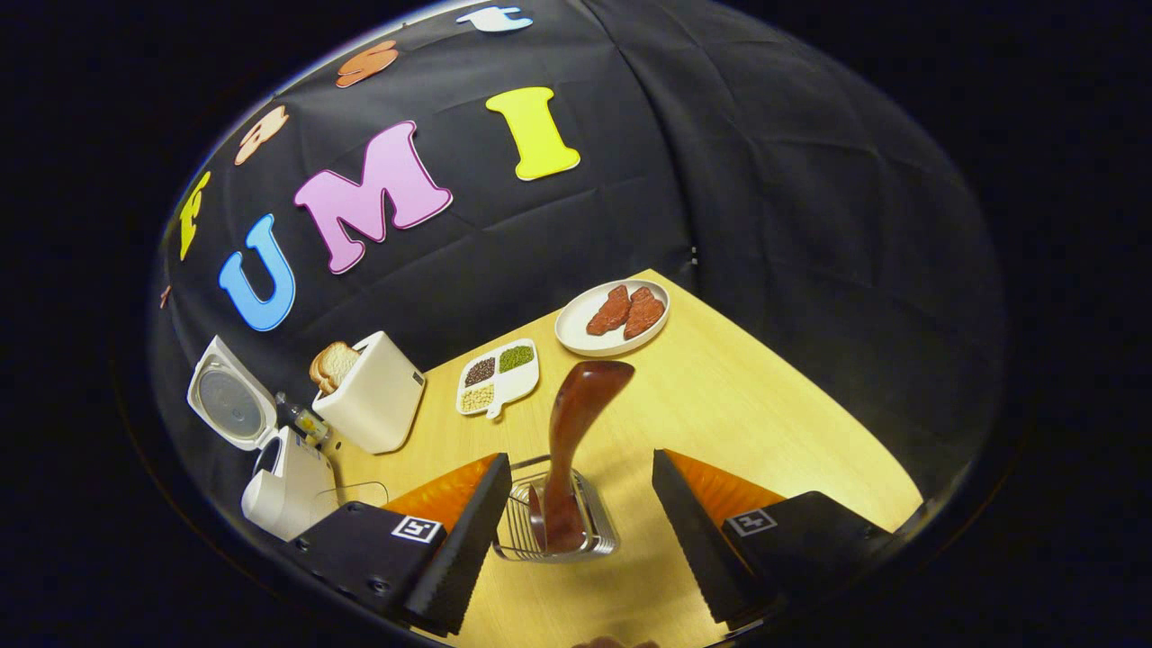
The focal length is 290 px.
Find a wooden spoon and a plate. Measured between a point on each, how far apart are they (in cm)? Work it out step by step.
Wooden spoon: at (558, 525), depth ≈ 15.0 cm
Plate: at (589, 345), depth ≈ 45.2 cm
Gap in the image plane ≈ 12.4 cm
Depth gap = 45.2 − 15.0 = 30.2 cm
Straight-line distance = √(gap in the image plane² + depth gap²) = √(12.4² + 30.2²) = 32.6 cm
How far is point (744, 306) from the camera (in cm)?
75.6
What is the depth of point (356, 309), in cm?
58.4
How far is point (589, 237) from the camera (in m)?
0.700
